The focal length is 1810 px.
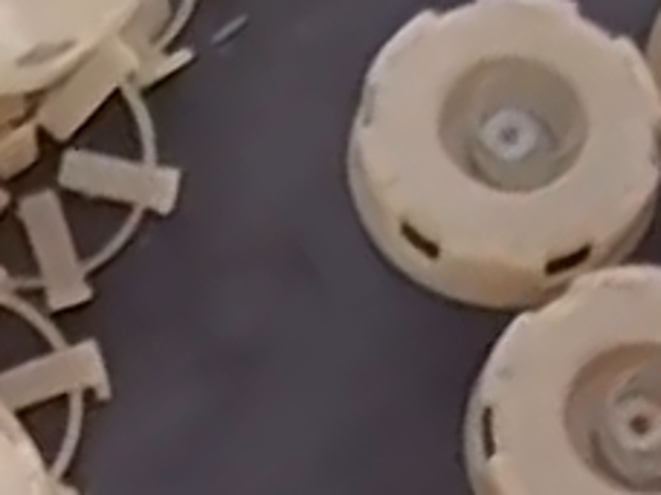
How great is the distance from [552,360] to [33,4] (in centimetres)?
12.4

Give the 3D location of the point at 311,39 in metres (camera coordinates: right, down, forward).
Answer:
(-0.004, -0.047, 0.411)

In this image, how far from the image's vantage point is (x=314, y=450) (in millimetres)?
375

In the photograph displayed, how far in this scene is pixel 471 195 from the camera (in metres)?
0.38

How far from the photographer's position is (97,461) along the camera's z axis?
1.231 feet

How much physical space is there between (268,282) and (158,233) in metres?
0.03

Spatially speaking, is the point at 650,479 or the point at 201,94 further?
the point at 201,94

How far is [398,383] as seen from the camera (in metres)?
0.38

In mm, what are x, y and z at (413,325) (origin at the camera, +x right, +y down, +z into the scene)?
(18, 17, 387)

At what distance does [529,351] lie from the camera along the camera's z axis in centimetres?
36.3

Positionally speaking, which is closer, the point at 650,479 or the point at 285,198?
the point at 650,479

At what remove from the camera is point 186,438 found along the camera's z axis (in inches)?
14.80

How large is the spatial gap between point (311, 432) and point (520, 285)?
2.11 inches

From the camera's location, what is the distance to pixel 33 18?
353 mm

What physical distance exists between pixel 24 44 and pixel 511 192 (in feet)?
0.35

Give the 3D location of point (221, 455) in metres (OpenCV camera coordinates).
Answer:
(-0.023, 0.043, 0.375)

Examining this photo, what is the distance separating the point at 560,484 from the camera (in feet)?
1.17

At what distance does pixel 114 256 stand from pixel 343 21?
7.6cm

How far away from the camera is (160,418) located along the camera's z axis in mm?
377

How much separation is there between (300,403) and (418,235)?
1.72 inches
